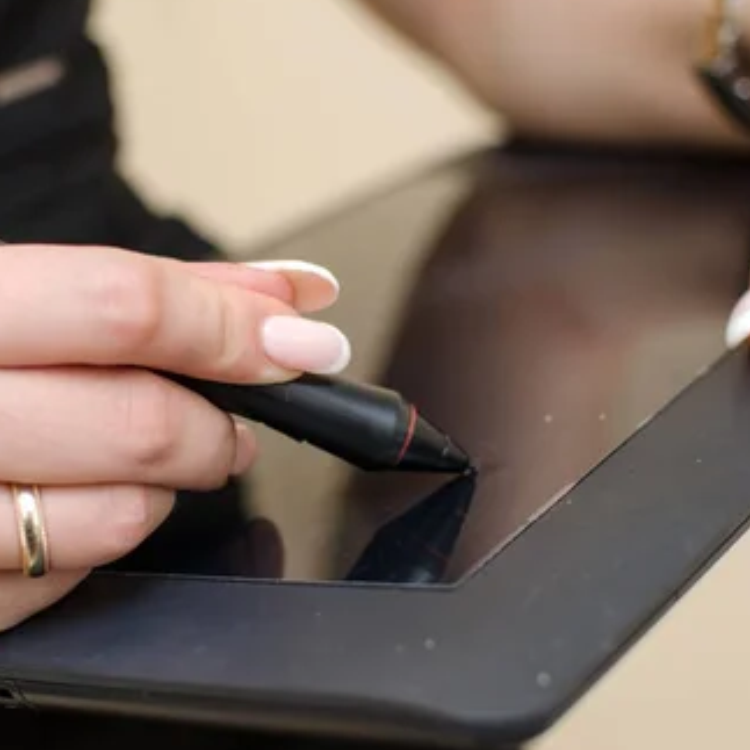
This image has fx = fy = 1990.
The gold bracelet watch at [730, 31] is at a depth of 49.6 cm.
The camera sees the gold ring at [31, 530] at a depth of 34.4 cm.
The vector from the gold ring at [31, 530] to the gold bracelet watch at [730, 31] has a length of 24.6 cm.
